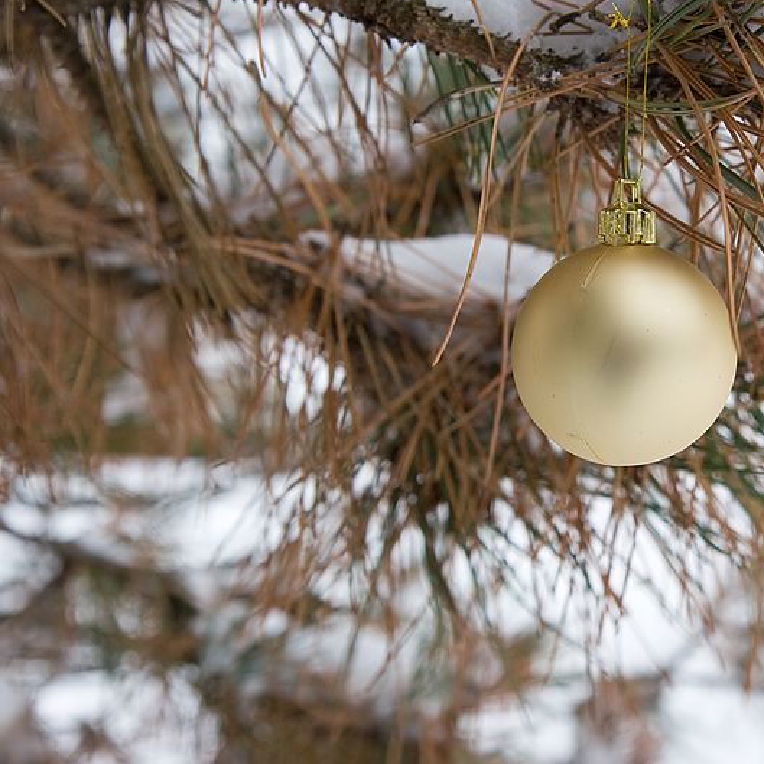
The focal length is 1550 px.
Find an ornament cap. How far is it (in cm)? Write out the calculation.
Pixel: (627, 217)
Endpoints: (624, 178), (628, 243)
Size in the image = √((628 - 624)² + (243 - 178)²) = 65 px
True size ≈ 1.8 cm
Distance = focal length · true size / size in the image = 1550 · 1.8 / 65 = 42.9 cm
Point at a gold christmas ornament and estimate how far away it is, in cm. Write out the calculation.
Pixel: (623, 344)
Endpoints: (623, 465), (626, 179)
Size in the image = √((626 - 623)² + (465 - 179)²) = 286 px
True size ≈ 7.3 cm
Distance = focal length · true size / size in the image = 1550 · 7.3 / 286 = 39.6 cm
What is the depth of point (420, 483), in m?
0.611
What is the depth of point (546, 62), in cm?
42.5
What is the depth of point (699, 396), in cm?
39.9
